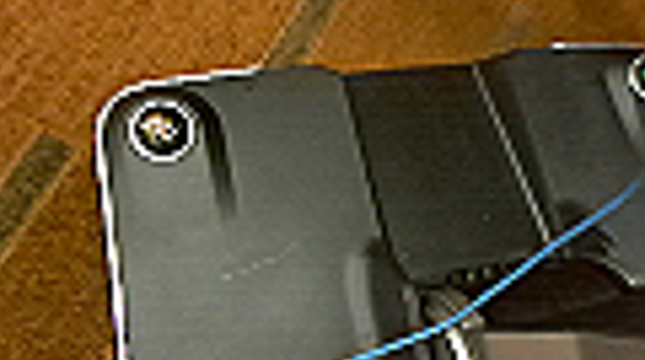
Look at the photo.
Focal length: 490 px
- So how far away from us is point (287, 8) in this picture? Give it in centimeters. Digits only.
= 82.5
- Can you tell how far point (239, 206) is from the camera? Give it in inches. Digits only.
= 17.1
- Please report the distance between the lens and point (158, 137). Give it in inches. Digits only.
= 17.2
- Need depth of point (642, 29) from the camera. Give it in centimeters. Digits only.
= 98.5
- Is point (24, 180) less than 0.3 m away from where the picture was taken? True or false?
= False.
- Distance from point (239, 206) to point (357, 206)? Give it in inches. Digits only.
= 4.1
